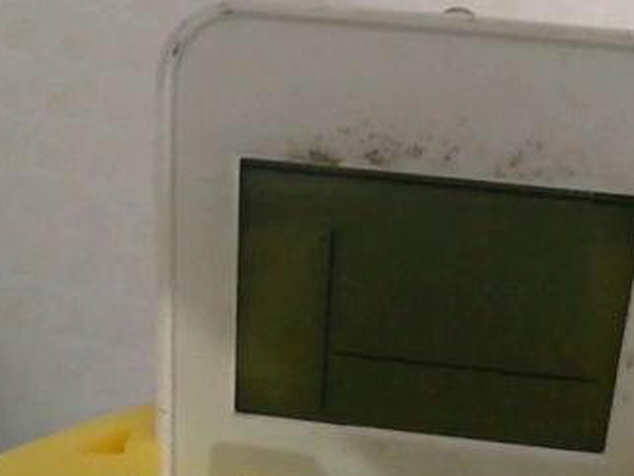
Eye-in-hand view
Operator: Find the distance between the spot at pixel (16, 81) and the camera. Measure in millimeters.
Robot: Approximately 699 mm.
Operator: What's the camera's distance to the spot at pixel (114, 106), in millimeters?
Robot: Approximately 693 mm.
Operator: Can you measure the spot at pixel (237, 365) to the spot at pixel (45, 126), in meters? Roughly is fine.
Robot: Approximately 0.68 m.
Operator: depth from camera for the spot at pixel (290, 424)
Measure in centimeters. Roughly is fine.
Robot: Approximately 7 cm.
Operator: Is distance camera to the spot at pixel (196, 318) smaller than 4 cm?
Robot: No.
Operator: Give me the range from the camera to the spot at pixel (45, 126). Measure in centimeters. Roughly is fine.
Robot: Approximately 70 cm.
